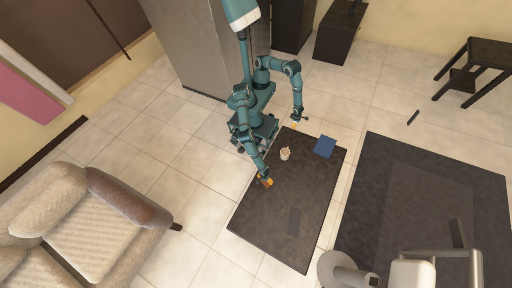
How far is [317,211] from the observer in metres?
1.52

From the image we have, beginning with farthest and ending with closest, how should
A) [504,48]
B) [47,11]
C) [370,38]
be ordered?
[370,38] > [47,11] > [504,48]

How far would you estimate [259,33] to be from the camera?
8.701 ft

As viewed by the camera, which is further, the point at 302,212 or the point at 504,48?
the point at 504,48

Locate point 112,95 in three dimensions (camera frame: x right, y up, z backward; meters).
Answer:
(-2.340, 0.791, -3.057)

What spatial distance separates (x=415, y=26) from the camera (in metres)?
2.93

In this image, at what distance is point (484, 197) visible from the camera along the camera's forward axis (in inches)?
74.92

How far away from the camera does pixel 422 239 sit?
1.75 m

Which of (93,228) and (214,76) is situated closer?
(93,228)

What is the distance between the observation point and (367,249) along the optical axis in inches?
68.67

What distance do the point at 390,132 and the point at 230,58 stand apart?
2210 mm

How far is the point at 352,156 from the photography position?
2257 millimetres

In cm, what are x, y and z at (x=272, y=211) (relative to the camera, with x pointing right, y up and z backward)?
(13.6, -55.8, -154.9)

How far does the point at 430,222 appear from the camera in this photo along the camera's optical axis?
181.8cm

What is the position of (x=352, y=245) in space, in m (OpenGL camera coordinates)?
(0.911, -0.958, -1.769)

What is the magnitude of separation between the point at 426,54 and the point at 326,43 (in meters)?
1.73

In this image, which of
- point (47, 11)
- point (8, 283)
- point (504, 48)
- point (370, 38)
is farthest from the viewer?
point (370, 38)

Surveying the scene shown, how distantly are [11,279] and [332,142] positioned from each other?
2679mm

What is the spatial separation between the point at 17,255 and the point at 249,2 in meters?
2.28

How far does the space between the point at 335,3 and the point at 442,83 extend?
201.4 cm

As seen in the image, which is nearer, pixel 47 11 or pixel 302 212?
pixel 302 212

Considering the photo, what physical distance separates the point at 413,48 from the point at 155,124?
14.285ft

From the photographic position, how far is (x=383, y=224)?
1.84 metres
